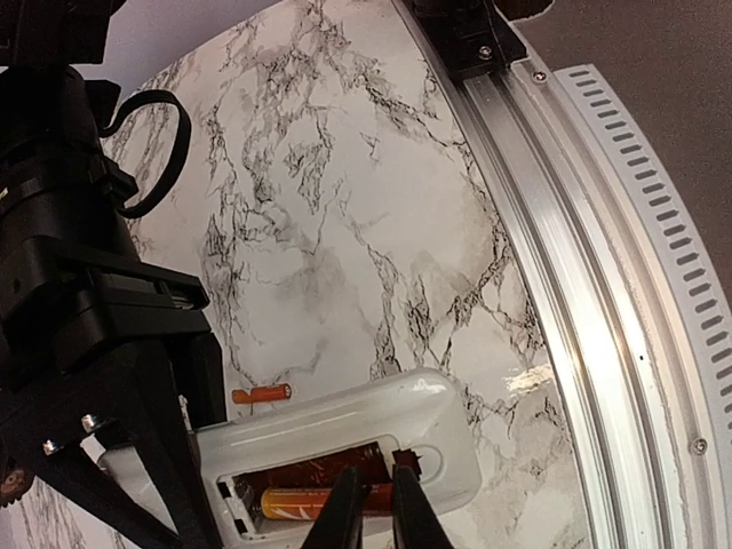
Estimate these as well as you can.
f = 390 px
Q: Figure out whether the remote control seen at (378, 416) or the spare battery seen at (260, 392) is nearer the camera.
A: It looks like the remote control is nearer.
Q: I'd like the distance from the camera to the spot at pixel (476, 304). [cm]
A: Looks like 22.3 centimeters.
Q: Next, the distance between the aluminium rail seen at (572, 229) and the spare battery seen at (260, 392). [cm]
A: I get 22.8 centimeters.
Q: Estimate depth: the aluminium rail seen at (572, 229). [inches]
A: Around 8.5 inches.
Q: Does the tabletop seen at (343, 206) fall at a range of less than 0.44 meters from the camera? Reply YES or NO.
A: YES.
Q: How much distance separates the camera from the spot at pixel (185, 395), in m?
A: Depth: 0.120 meters.
